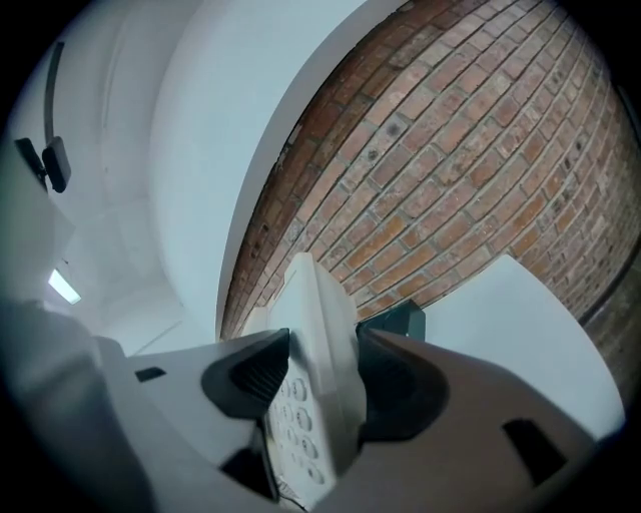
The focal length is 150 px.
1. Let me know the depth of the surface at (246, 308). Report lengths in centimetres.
roughly 102.9 centimetres
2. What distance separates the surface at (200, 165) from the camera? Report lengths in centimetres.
roughly 46.8 centimetres
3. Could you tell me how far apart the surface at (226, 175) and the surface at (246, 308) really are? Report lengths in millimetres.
roughly 924 millimetres
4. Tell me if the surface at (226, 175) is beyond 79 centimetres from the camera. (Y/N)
N
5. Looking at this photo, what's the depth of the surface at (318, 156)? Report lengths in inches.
roughly 16.2 inches
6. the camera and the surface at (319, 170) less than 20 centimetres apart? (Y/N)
N
